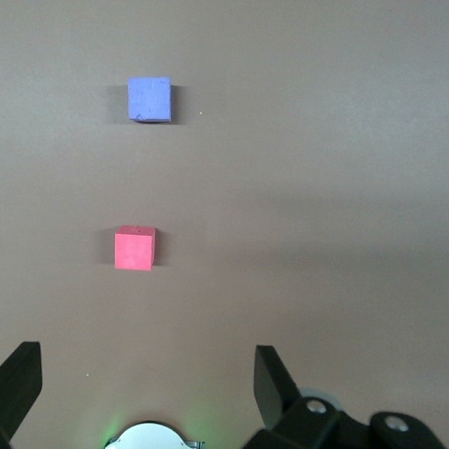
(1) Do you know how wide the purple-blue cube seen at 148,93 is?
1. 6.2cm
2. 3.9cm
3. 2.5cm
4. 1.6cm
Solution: 1
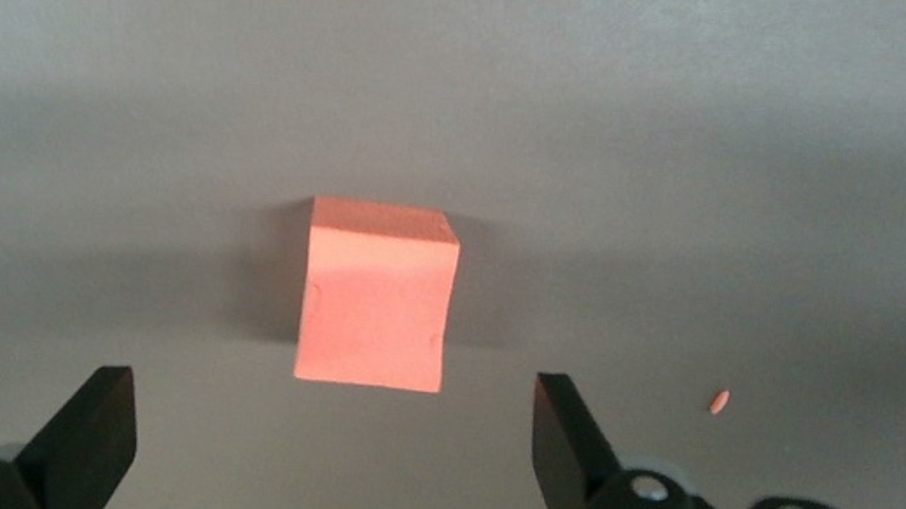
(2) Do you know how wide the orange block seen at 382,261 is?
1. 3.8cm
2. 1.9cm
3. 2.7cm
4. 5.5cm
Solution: 4
